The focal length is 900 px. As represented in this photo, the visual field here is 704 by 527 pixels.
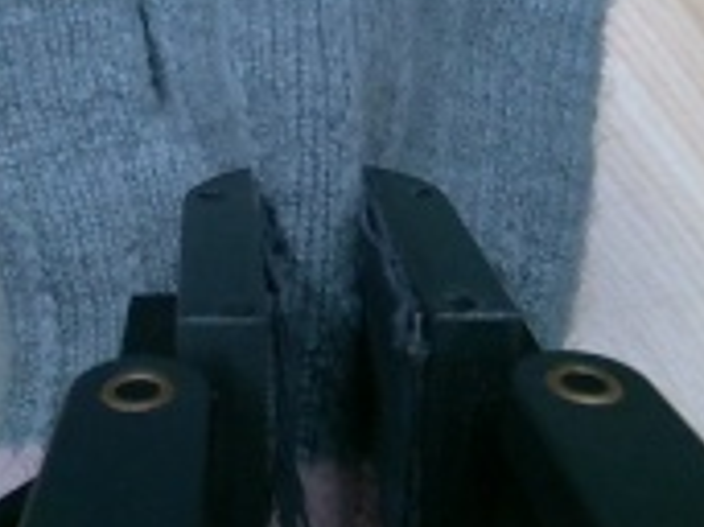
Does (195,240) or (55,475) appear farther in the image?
(195,240)

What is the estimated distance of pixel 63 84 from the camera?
4.01 inches

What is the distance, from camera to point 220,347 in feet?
0.237

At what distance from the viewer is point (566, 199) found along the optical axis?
0.387 ft

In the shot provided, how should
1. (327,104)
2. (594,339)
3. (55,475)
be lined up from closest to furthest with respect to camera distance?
(55,475) < (327,104) < (594,339)

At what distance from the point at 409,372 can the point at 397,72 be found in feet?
0.149

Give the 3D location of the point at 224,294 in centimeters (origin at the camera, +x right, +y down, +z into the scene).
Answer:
(-1.1, 0.3, 7.5)

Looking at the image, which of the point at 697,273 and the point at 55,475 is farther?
the point at 697,273

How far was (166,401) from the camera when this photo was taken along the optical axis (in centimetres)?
6.5

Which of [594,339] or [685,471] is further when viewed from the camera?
[594,339]

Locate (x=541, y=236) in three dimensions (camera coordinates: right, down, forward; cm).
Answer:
(2.3, -0.4, 11.7)

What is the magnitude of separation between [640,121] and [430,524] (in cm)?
19.1

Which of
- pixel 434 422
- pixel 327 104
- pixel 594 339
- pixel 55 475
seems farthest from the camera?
pixel 594 339

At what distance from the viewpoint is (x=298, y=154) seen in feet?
0.330

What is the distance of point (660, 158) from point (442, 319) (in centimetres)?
18.9

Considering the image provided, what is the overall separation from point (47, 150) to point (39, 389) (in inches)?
1.14

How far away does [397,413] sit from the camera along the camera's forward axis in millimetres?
81

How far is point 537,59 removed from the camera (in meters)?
0.119

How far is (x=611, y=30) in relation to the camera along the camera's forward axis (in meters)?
0.253

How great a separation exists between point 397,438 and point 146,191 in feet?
0.141

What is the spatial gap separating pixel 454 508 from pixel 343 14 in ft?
0.182

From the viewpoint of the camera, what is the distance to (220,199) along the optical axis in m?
0.092

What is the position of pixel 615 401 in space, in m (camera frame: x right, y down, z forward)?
(0.019, 0.010, 0.070)
